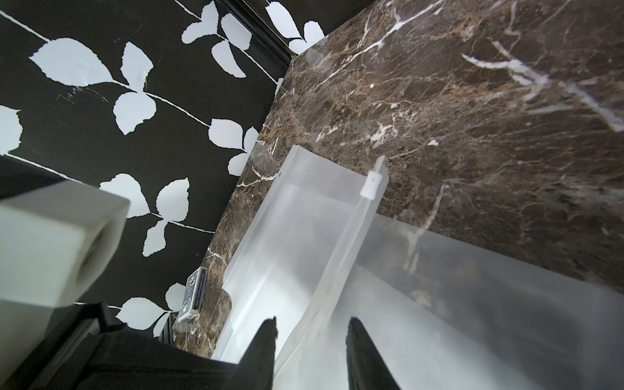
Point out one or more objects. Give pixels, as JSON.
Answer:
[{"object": "slider", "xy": [370, 184]}]

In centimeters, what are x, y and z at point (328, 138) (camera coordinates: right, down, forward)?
(2.9, -8.2, 31.6)

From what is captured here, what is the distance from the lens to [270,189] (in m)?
0.390

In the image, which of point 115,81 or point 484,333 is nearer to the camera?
point 484,333

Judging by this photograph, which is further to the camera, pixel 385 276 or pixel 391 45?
pixel 391 45

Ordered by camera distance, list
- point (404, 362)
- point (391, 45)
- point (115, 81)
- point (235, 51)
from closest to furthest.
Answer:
1. point (404, 362)
2. point (391, 45)
3. point (115, 81)
4. point (235, 51)

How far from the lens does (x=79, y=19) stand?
40.3 cm

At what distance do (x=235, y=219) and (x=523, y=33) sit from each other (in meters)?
0.468

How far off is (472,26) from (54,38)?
2.116 feet

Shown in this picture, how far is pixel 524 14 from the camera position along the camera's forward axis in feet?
0.565

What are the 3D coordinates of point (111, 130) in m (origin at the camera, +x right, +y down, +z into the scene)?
(-0.404, -0.133, 0.448)

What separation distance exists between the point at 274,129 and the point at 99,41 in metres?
0.362

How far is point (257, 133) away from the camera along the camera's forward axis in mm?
609

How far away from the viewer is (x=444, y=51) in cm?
21.8

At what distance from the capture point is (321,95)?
379mm

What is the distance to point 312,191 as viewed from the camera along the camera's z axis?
29.6cm

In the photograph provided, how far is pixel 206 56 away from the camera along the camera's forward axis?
0.520m
